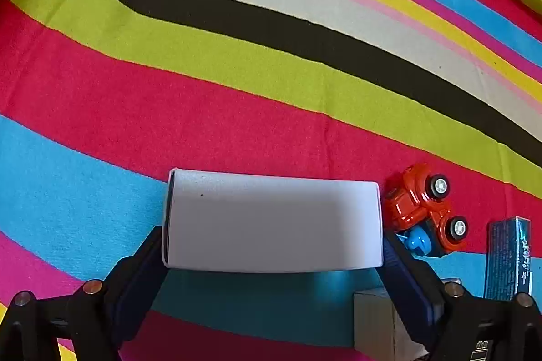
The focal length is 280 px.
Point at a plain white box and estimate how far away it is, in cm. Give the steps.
Position in the image: (225, 222)
Opposite edges: (271, 271), (277, 177)
Size in the image = √((277 − 271)² + (271 − 177)²) = 94 px
True size ≈ 3.4 cm
Distance = focal length × true size / size in the image = 280 × 3.4 / 94 = 10.1 cm
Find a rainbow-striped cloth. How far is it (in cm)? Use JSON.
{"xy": [281, 7], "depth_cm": 20.5}
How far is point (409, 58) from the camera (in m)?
0.217
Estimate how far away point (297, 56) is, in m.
0.186
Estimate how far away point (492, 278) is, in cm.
14.3
